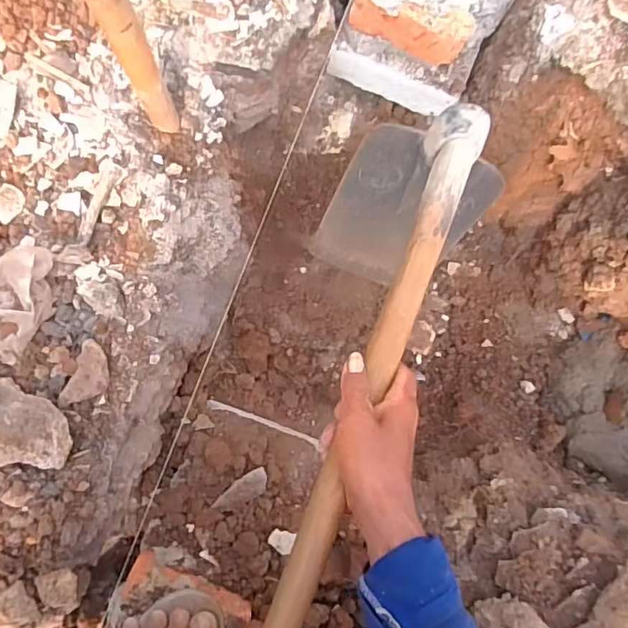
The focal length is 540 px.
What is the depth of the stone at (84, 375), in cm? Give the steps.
Edges: (92, 339), (61, 407)
Physical span ≈ 8.4 cm
Span in pixels = √((92 − 61)² + (407 − 339)²) = 75 px
Depth = focal length × physical span / span in pixels = 540 × 8.4 / 75 = 60.5 cm
